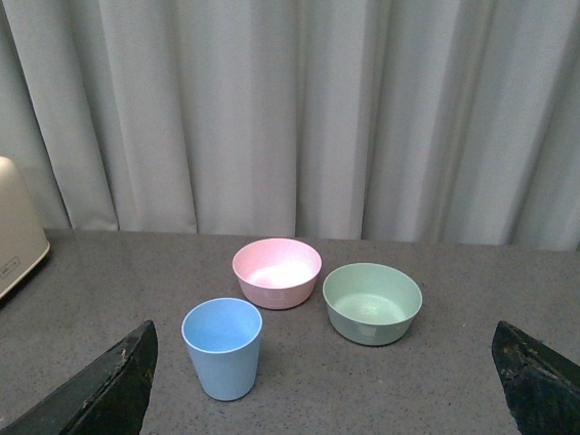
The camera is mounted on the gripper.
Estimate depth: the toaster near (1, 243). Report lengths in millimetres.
543 millimetres
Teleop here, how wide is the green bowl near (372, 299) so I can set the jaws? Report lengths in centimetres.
12 centimetres
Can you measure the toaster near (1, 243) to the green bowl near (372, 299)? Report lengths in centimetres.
50 centimetres
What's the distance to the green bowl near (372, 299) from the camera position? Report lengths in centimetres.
55 centimetres
